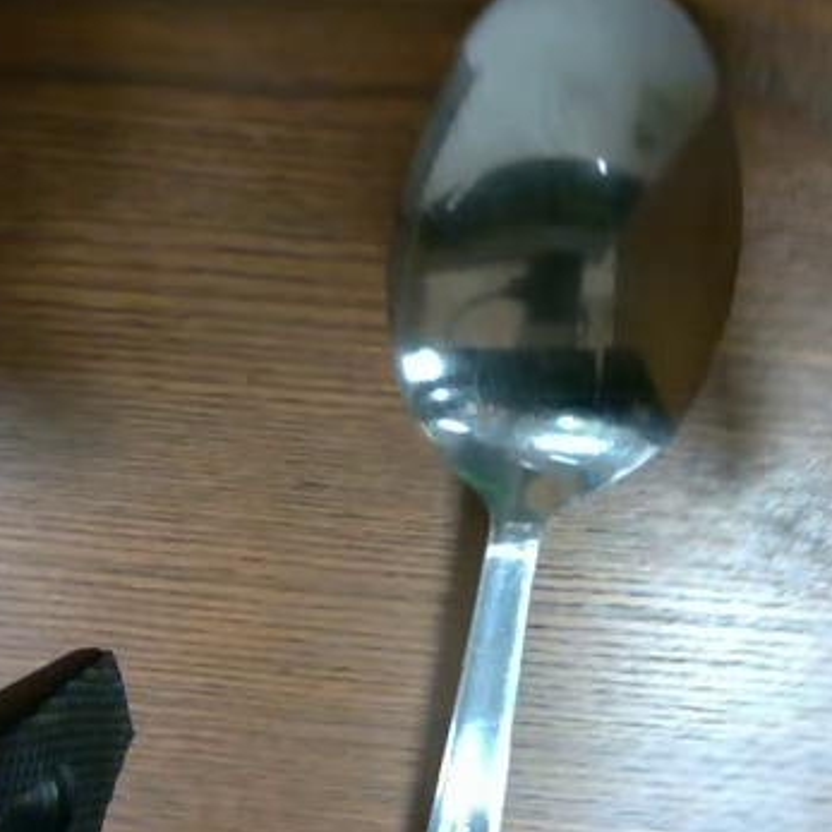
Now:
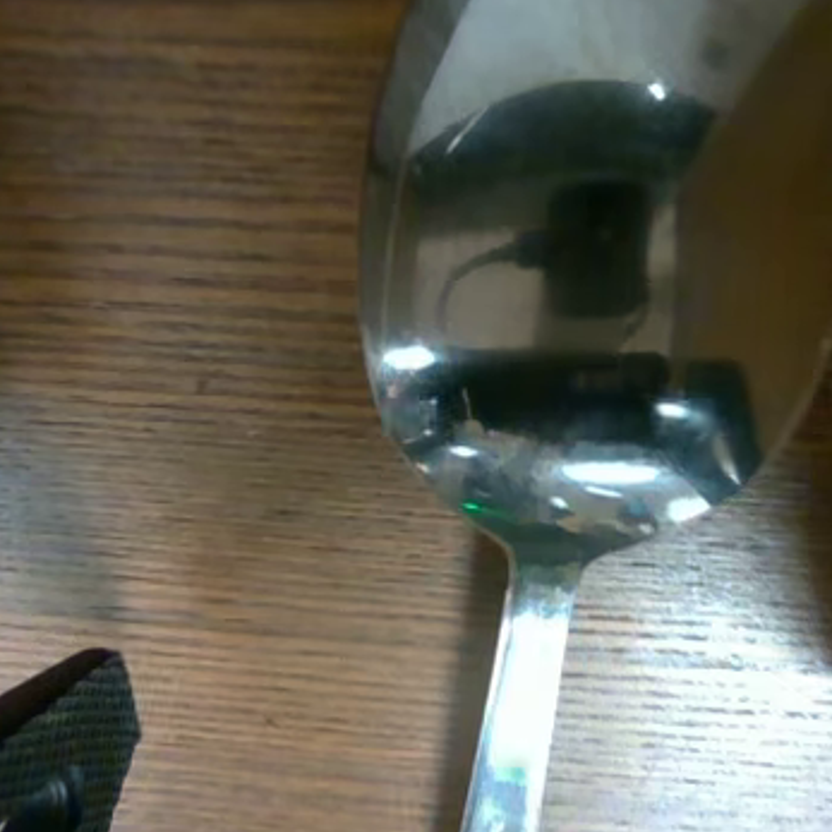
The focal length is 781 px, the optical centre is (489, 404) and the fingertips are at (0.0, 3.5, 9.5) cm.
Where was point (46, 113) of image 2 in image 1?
[155, 169]
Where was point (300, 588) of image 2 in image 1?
[320, 549]
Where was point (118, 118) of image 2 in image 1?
[208, 174]
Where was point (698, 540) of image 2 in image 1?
[637, 510]
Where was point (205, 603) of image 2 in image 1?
[240, 561]
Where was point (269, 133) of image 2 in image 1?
[320, 189]
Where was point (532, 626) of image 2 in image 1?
[505, 573]
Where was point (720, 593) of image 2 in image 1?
[655, 555]
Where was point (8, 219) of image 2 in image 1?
[115, 245]
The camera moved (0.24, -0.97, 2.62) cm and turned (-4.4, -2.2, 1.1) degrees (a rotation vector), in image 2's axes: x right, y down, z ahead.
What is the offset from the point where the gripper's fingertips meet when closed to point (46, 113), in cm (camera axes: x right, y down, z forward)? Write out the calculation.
In image 1: (155, 169)
Lens distortion: small
Without the rotation = (155, 169) rotated by (4.4, 2.2, -1.1) degrees = (177, 113)
Disparity in x = 177 - 46 = 131 px
Pixels from centre = 177 - 489 = -312 px
Depth = (focal length * move right - pixels from centre * move ahead) / disparity = (781 * 0.24 - (-312) * 2.62) / 131 = (187.44 - (-817.44)) / 131 = 1004.88 / 131 = 7.7 cm
Right of the camera = (x - centre x) * depth / focal length = (46 - 489) * 7.7 / 781 = -4.4 cm
Down from the camera = (y - centre y) * depth / focal length = (113 - 404) * 7.7 / 781 = -2.9 cm
Offset = (right, down, depth) - fingertips = (-4.4, -2.9, 7.7) - (0.0, 3.5, 9.5) = (-4.4, -6.4, -1.8) cm
Is that point where the fingertips would close? no
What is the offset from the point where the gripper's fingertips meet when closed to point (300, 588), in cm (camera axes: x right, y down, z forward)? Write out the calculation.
In image 1: (320, 549)
Lens distortion: small
Without the rotation = (320, 549) rotated by (4.4, 2.2, -1.1) degrees = (355, 490)
Disparity in y = 490 - 588 = -98 px
Pixels from centre = 490 - 404 = 86 px
Depth = (focal length * move down - pixels from centre * move ahead) / disparity = (781 * (-0.97) - 86 * 2.62) / (-98) = (-757.57 - 225.32) / (-98) = -982.89 / (-98) = 10.0 cm
Right of the camera = (x - centre x) * depth / focal length = (300 - 489) * 10.0 / 781 = -2.4 cm
Down from the camera = (y - centre y) * depth / focal length = (588 - 404) * 10.0 / 781 = 2.4 cm
Offset = (right, down, depth) - fingertips = (-2.4, 2.4, 10.0) - (0.0, 3.5, 9.5) = (-2.4, -1.1, 0.5) cm
Is that point where the fingertips would close? maybe
